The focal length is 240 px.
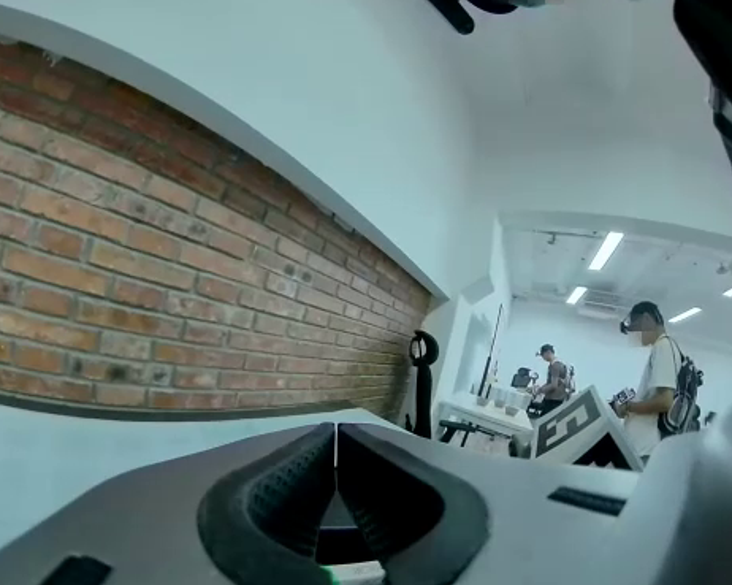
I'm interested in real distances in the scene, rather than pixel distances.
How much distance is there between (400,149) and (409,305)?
0.80 metres

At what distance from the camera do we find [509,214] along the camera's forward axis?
1591 mm

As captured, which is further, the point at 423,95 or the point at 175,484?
the point at 423,95

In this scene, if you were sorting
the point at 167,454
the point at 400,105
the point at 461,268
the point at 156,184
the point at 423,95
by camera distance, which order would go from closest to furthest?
the point at 167,454 < the point at 156,184 < the point at 400,105 < the point at 423,95 < the point at 461,268

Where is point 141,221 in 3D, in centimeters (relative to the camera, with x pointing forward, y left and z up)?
(35.8, 45.1, 15.6)

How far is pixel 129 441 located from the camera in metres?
0.26

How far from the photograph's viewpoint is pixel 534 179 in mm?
1493

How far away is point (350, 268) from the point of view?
35.93 inches

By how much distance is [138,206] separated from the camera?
34.9 cm

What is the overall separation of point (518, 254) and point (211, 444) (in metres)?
4.83

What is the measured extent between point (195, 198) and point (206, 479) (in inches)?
23.01

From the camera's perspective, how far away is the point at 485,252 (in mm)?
1497

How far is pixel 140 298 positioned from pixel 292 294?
411 millimetres

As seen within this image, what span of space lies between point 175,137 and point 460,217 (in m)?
1.56

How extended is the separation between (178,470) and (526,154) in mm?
2283

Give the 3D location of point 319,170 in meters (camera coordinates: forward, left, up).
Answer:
(0.563, 0.112, 0.310)

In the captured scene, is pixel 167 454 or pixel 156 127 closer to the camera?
pixel 167 454

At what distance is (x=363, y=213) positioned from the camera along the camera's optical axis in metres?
0.73

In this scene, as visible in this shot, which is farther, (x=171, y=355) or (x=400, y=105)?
(x=400, y=105)

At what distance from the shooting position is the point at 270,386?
0.66 meters

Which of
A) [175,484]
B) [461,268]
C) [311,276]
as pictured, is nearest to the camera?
[175,484]

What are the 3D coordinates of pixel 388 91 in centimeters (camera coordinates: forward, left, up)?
(76.9, -10.6, 76.1)

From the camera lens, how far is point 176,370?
1.435 ft
